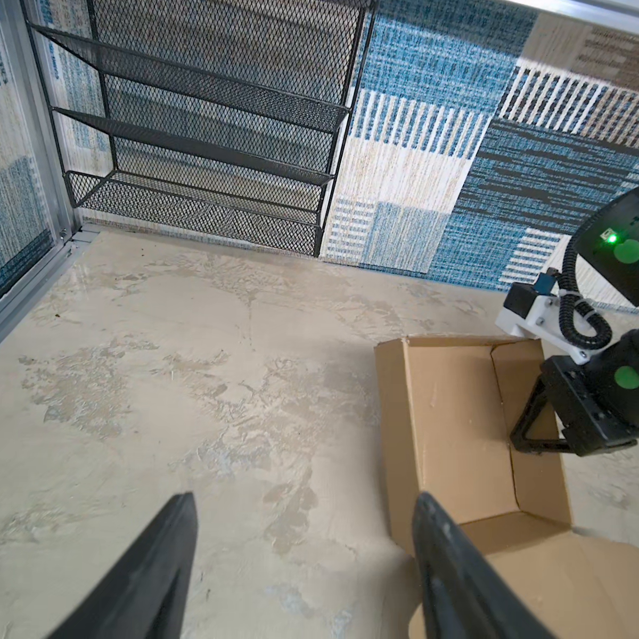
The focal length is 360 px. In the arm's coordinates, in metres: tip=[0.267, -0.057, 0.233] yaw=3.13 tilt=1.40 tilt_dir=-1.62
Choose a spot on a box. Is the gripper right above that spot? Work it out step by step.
Box: at (457, 384)
Spot straight below the gripper: below the image
Error right in the image: about 0.191 m
Error up in the image: about 0.197 m
Image right, in the arm's axes = (cos(yaw), sin(yaw)) = (cos(3.13), sin(3.13)) = (-1.000, 0.012)
Image up, in the arm's axes = (-sin(yaw), cos(yaw)) = (-0.012, -1.000)
Move = error right * image right + error up * image up = 0.191 * (-1.000, 0.012) + 0.197 * (-0.012, -1.000) = (-0.193, -0.195) m
Goal = tip + move = (0.267, -0.057) + (-0.193, -0.195) = (0.074, -0.252) m
Length of the move = sqrt((-0.193)^2 + (-0.195)^2) = 0.274 m
Lined up (within 0.02 m)? 0.274 >= 0.02, so no
